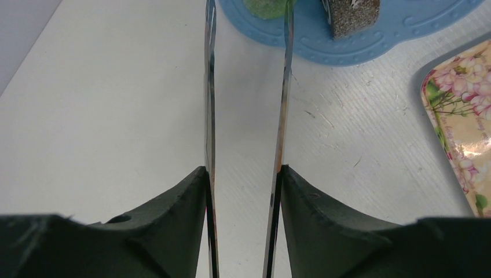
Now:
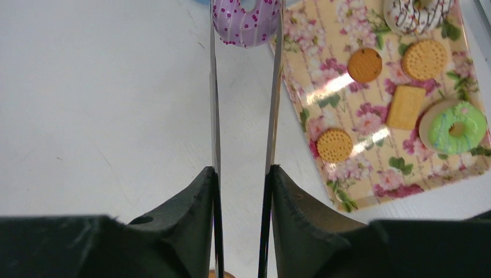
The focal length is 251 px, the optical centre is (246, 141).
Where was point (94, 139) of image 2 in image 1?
hidden
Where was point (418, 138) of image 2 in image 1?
out of view
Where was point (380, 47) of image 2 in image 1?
out of view
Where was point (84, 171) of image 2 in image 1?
hidden
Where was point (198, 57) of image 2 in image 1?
[306, 130]
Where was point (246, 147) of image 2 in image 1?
hidden
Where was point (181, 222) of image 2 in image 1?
on the gripper
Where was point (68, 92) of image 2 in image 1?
[137, 178]
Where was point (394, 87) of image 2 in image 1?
out of view
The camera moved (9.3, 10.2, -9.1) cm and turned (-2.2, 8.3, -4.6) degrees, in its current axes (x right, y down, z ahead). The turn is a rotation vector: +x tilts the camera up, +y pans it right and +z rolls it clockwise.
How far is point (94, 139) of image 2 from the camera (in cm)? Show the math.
Same point in image 1: hidden, so can't triangulate
Depth by eye ≈ 41.1 cm
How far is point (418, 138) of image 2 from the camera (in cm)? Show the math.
Same point in image 1: out of view, so can't triangulate
Depth by eye ≈ 33.7 cm
